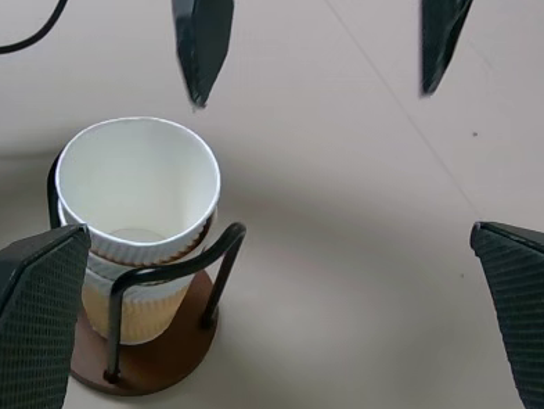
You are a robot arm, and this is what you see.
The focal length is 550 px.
Does pixel [521, 348] appear deeper in the image than pixel [313, 284]?
a. No
b. Yes
a
Need the closer of pixel [20, 161] and pixel [7, 350] to the camera.
a. pixel [7, 350]
b. pixel [20, 161]
a
Estimate the distance that separates pixel [20, 161] and pixel [165, 286].
a. 4 centimetres
b. 9 centimetres
c. 19 centimetres
d. 41 centimetres
c
